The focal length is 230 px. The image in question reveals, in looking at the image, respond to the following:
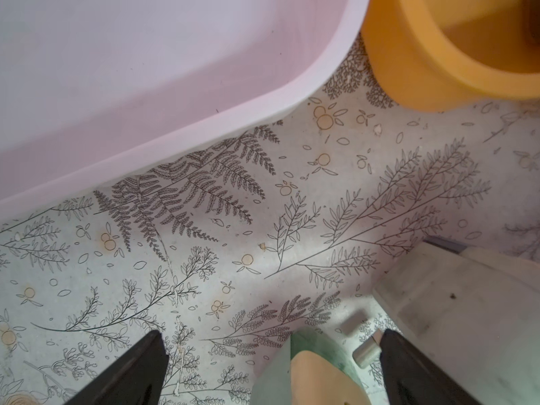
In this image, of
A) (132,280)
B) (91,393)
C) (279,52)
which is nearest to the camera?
(91,393)

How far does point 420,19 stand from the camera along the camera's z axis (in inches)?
3.35

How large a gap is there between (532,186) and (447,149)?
2.42 inches

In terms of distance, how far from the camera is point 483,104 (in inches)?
5.81

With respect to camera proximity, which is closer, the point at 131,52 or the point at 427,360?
the point at 427,360

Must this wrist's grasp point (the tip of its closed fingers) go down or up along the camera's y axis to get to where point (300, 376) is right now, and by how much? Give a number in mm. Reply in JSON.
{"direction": "down", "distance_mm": 36}

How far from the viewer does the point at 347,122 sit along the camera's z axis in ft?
0.508

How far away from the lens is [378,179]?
156 mm

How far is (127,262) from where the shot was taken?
0.174 m

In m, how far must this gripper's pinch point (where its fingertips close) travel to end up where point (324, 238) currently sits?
0.083

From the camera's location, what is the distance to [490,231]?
152mm

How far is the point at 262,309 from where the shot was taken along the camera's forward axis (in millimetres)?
169

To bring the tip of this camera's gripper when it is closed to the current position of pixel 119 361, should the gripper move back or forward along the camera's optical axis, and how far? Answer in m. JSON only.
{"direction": "back", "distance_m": 0.019}

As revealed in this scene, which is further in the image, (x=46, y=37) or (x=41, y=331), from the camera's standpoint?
(x=41, y=331)

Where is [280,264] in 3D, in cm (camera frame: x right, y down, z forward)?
(0.8, 4.3, 16.5)

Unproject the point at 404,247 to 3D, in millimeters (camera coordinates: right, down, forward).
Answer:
(96, 31, 158)

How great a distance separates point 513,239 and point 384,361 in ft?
0.456

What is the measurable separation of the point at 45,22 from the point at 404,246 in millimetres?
289

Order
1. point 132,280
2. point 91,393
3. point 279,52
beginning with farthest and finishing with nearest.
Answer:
point 132,280
point 279,52
point 91,393

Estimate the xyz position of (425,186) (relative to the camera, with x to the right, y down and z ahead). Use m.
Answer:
(0.108, -0.010, 0.154)

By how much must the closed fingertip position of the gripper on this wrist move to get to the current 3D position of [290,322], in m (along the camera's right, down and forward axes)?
(0.013, 0.031, 0.074)

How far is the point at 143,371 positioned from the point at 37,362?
194mm

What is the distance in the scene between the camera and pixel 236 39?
15.5 cm

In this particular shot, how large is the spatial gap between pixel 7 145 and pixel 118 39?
0.111 meters

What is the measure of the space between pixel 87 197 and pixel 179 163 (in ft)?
0.244

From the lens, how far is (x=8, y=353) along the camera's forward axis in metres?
0.188
